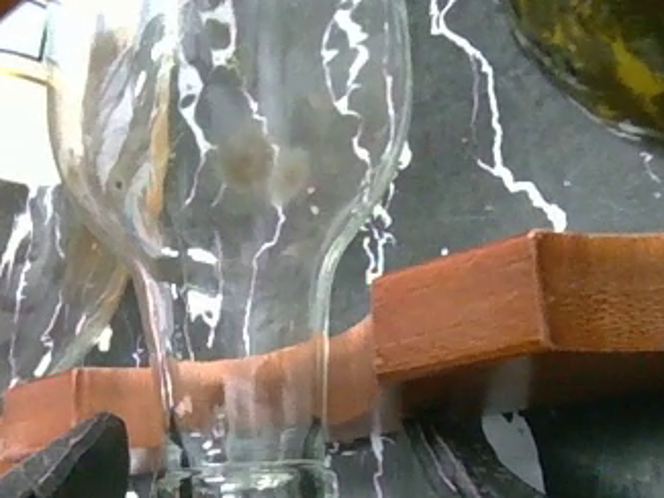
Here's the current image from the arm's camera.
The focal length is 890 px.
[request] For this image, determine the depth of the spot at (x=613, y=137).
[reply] Estimated at 154 millimetres.
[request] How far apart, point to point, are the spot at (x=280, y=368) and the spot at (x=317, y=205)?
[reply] The distance is about 27 millimetres.
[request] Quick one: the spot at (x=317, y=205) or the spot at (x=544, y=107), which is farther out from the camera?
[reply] The spot at (x=544, y=107) is further away.
